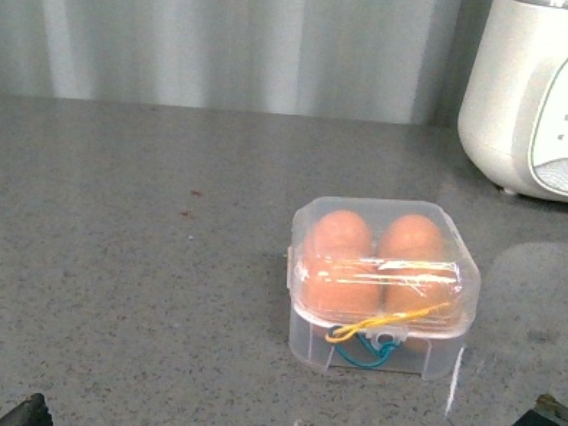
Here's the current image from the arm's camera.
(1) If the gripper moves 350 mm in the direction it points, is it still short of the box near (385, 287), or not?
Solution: no
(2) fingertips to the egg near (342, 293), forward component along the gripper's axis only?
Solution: 180 mm
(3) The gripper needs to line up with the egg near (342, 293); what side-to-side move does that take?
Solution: right 48 mm
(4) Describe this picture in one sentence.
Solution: A clear plastic box holding brown eggs, with yellow and teal bands at its front, sits on a speckled grey surface near a rounded white appliance.
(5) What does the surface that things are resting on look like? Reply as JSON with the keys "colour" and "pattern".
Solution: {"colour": "grey", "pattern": "speckled"}
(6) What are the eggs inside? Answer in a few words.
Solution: A clear plastic box
